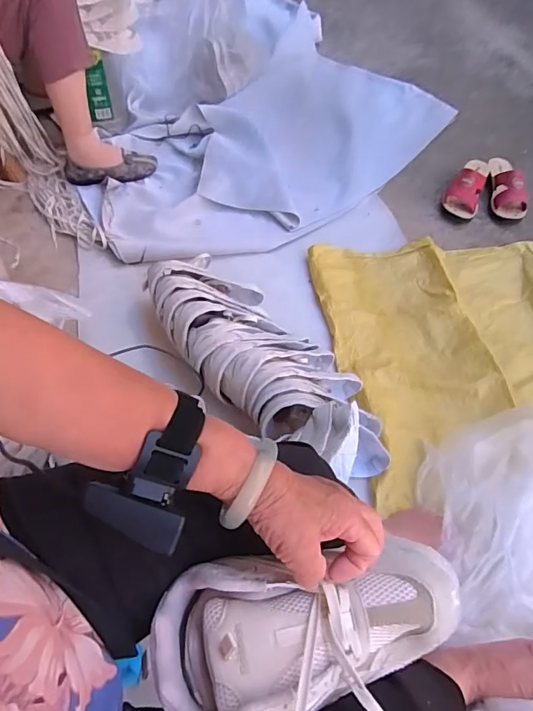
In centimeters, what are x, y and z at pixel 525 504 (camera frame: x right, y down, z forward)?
(38.8, 22.4, 69.4)

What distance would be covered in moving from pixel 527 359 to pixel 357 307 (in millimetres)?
362

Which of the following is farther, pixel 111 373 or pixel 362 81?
pixel 362 81

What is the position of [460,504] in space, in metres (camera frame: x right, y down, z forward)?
(0.288, 0.224, 0.686)

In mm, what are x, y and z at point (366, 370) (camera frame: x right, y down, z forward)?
(193, 30, 903)

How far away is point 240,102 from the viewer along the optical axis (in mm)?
1335

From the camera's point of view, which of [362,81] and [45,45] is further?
[362,81]

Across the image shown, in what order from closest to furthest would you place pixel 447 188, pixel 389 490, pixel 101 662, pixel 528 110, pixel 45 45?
pixel 101 662, pixel 389 490, pixel 45 45, pixel 447 188, pixel 528 110

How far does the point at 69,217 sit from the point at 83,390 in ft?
3.279

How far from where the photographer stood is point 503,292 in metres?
1.071

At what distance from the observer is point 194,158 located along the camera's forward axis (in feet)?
4.069

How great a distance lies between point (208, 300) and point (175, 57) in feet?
3.149

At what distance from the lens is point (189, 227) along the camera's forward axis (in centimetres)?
113.6

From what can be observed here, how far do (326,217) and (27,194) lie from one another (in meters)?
0.748

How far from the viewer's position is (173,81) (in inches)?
54.91

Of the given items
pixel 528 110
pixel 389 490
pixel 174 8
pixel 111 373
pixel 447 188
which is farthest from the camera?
pixel 528 110

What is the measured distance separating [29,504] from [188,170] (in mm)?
1051

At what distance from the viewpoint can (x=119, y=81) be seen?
4.112 ft

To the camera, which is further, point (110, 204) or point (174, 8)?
point (174, 8)

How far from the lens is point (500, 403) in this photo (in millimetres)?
872

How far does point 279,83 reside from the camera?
135.8 centimetres

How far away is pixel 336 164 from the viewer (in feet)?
3.753

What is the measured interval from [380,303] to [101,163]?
76.3 centimetres
